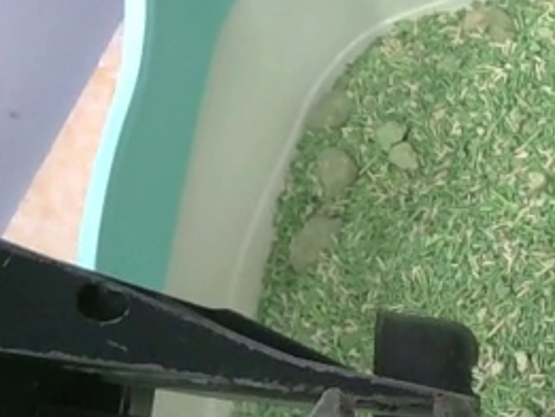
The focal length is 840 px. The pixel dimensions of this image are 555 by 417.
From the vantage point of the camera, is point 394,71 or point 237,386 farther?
point 394,71

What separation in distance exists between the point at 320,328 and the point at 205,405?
7.0 centimetres

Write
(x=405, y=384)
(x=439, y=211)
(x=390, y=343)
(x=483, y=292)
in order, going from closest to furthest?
(x=405, y=384)
(x=390, y=343)
(x=483, y=292)
(x=439, y=211)

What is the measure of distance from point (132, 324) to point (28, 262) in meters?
0.022

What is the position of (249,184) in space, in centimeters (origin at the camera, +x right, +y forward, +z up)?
(-1.3, 45.9, 1.2)

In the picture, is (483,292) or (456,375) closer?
(456,375)

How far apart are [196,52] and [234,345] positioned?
0.902 feet

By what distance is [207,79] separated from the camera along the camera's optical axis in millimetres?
440

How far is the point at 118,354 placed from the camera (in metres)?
0.163

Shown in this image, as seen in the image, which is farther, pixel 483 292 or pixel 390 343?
pixel 483 292

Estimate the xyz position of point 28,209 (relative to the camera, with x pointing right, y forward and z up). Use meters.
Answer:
(-0.181, 0.661, -0.003)

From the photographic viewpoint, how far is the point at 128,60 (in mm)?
374

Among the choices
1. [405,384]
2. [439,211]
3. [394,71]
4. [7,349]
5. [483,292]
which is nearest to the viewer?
[7,349]

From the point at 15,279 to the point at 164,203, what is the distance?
24.9cm

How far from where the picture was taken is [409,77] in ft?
1.471

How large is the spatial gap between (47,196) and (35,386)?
1.597ft

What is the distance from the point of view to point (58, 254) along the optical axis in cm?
62.4

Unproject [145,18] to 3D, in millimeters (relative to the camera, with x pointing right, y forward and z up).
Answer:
(-53, 372, 78)

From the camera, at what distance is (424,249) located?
0.408 m

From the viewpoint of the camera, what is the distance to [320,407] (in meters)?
0.133

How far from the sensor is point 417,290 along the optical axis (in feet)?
1.322

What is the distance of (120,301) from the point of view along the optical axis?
167mm

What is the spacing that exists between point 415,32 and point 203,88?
12.1 cm
